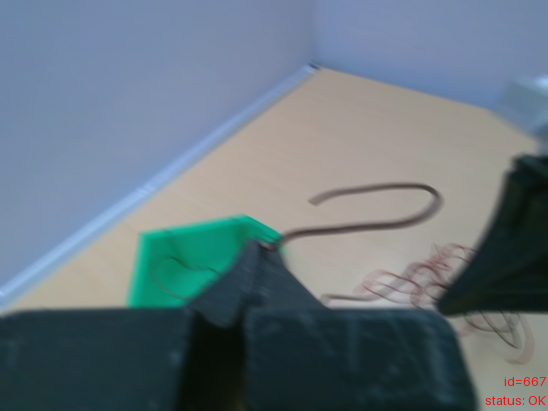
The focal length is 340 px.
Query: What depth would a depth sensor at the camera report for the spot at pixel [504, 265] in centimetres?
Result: about 22.9 centimeters
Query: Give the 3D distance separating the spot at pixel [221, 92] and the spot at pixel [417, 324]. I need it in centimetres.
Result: about 69.4 centimeters
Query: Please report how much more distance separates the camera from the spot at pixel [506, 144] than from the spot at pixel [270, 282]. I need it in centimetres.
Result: about 47.9 centimeters
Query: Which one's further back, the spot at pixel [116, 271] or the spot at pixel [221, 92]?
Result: the spot at pixel [221, 92]
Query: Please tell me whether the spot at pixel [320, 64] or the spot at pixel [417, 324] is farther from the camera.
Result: the spot at pixel [320, 64]
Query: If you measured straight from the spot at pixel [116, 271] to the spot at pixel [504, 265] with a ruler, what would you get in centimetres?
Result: about 48.1 centimeters
